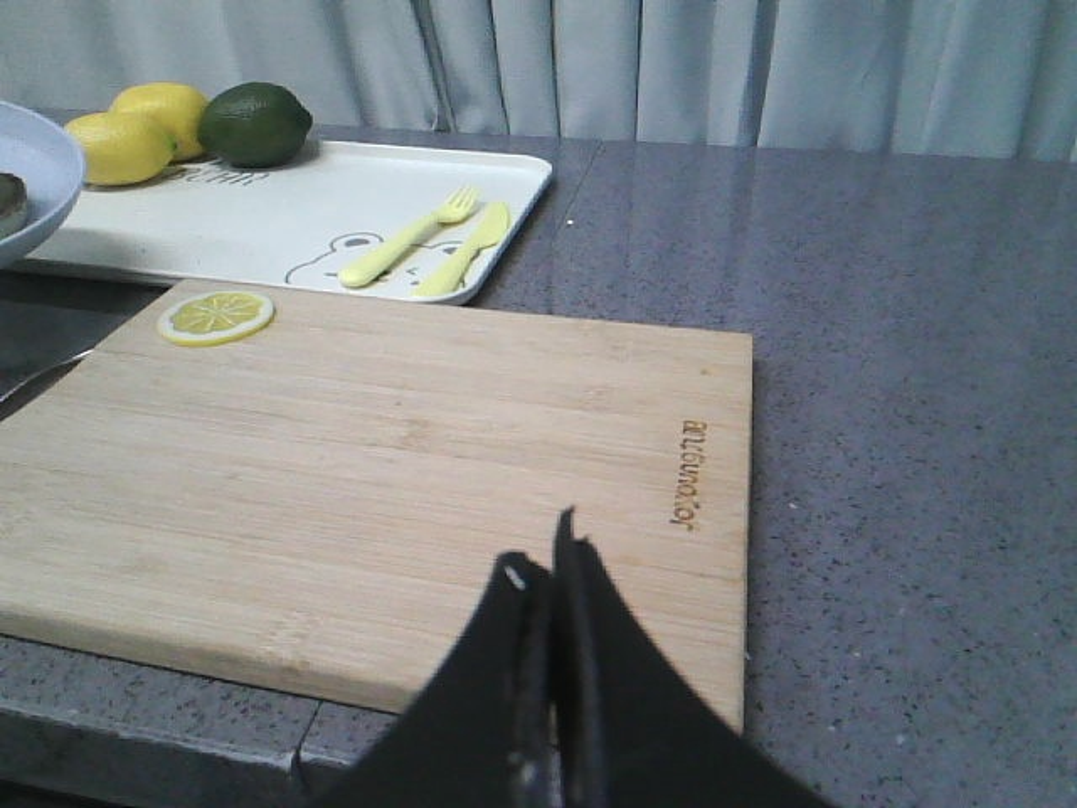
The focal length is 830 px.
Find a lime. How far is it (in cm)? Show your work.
Location: (256, 125)
Opposite edges: (234, 165), (275, 84)
Span in pixels = √((275 - 234)² + (165 - 84)²) = 91 px
Physical span ≈ 7.3 cm
Distance from the camera = focal length × physical span / span in pixels = 830 × 7.3 / 91 = 66.6 cm
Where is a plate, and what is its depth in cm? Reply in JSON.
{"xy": [39, 152], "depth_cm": 48.9}
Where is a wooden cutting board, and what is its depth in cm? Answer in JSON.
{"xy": [281, 509], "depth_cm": 32.3}
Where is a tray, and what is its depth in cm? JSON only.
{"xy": [293, 223], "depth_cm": 59.7}
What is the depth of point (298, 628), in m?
0.275
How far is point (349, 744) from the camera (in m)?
0.257
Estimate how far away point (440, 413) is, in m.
0.375
